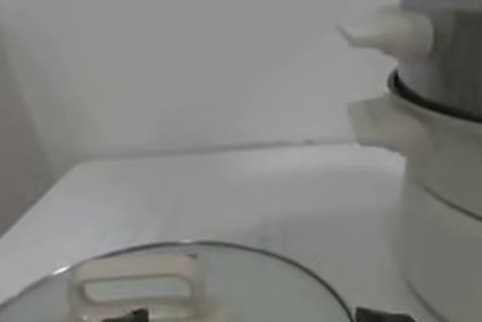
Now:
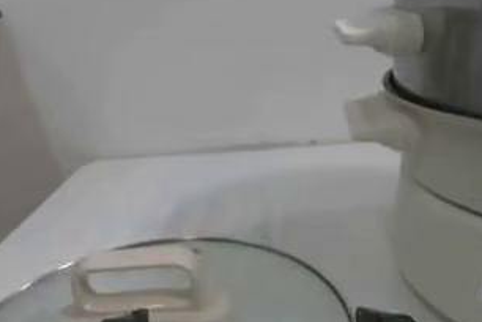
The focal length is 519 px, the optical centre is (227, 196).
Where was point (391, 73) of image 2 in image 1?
[396, 74]
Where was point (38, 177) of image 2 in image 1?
[29, 177]
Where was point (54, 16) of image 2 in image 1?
[45, 12]
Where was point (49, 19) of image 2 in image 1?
[40, 15]
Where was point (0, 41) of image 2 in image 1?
out of view
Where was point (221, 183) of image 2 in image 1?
[217, 184]
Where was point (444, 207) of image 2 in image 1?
[453, 214]
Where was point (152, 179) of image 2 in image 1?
[146, 179]
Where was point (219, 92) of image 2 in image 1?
[214, 90]
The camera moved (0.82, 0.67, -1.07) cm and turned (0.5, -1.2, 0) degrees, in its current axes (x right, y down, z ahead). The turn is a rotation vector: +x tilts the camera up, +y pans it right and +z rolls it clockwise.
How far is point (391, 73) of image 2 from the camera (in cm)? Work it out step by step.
Match in image 1: (396, 74)
Lens distortion: small
With the camera's turn undone = (396, 74) rotated by (-0.5, 1.2, 0) degrees = (408, 78)
Shift in x = 408 - 391 = 17 px
Pixels from centre = 408 - 227 = 181 px
Depth = (focal length * move right - pixels from centre * move ahead) / shift = (519 * 0.82 - 181 * (-1.07)) / 17 = (425.58 - (-193.67)) / 17 = 619.25 / 17 = 36.4 cm
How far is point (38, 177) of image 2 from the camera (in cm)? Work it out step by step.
Match in image 1: (29, 177)
Lens distortion: small
With the camera's turn undone = (29, 177) rotated by (-0.5, 1.2, 0) degrees = (41, 182)
Shift in y = 182 - 177 = 5 px, too small to triangulate
Estimated depth ≈ 77.0 cm
